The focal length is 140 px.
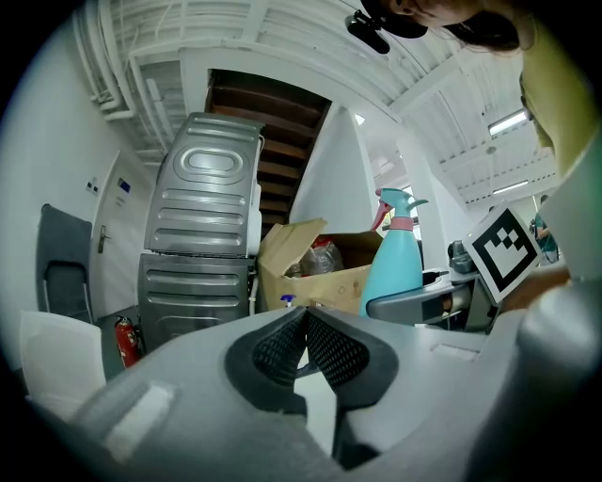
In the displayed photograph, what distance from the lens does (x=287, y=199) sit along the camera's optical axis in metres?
2.015

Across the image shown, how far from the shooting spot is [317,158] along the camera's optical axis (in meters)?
1.664

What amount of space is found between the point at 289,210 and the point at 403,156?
1.716 m

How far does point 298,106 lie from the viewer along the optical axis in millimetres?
1135

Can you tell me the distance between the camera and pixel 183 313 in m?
0.443

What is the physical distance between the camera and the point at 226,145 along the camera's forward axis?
0.615 meters

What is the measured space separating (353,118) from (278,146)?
850 millimetres

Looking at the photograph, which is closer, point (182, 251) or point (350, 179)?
point (182, 251)

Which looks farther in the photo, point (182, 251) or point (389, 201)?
point (182, 251)

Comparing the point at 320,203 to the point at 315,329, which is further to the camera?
the point at 320,203

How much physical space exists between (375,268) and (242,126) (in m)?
0.964

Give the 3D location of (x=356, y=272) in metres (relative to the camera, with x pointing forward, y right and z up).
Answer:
(0.472, 0.185, -0.119)

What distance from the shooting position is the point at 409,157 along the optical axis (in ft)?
4.325

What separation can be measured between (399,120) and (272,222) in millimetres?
2190

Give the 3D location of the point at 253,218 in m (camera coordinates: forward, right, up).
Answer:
(0.679, -0.246, 0.097)

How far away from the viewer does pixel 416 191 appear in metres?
1.291

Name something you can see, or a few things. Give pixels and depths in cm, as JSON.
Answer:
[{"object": "spray bottle", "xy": [393, 264], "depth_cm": 14.5}]

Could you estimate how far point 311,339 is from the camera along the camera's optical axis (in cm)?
9.6
